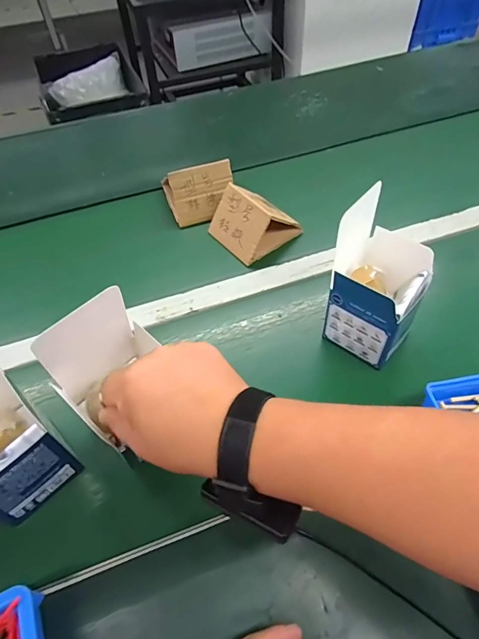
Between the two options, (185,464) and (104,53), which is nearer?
(185,464)

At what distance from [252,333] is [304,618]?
0.983ft

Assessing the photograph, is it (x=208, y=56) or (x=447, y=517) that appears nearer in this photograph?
(x=447, y=517)

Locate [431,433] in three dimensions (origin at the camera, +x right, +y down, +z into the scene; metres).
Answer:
(0.108, 0.064, 0.227)

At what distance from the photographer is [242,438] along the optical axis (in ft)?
0.85

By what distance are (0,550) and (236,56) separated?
2080mm

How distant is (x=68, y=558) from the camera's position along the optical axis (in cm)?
46.2

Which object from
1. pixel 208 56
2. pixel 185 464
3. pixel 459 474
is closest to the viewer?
pixel 459 474

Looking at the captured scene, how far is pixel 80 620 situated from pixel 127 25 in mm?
2424

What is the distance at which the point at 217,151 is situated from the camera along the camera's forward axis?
2.592ft

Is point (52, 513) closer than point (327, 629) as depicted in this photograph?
No

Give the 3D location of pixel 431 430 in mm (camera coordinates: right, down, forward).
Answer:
(109, 63, 228)

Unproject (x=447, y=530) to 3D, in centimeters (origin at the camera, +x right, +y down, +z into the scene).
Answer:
(11.0, 11.2, 21.3)

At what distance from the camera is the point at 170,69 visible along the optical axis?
189.1 centimetres

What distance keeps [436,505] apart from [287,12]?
219.0cm

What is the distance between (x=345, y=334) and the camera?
47.9 cm

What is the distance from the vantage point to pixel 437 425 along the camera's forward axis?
231 mm

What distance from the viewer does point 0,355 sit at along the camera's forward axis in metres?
0.40

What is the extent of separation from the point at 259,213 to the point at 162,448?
39.0cm

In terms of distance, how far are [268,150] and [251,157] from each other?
4.0 centimetres

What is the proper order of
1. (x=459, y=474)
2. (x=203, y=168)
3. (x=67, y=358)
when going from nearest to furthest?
(x=459, y=474)
(x=67, y=358)
(x=203, y=168)

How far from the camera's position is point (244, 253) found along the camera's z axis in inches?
23.64

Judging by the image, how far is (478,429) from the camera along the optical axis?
22.4cm
